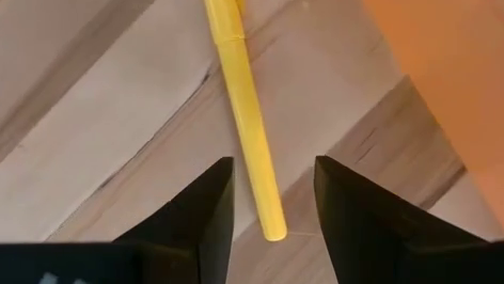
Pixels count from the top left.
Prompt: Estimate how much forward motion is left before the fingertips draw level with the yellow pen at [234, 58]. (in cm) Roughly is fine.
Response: 3 cm from the fingertips.

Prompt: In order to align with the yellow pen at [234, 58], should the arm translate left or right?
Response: I'm going with left.

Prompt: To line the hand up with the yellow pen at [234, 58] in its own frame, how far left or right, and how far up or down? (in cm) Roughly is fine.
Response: Move the gripper 2 cm to the left and 3 cm up.

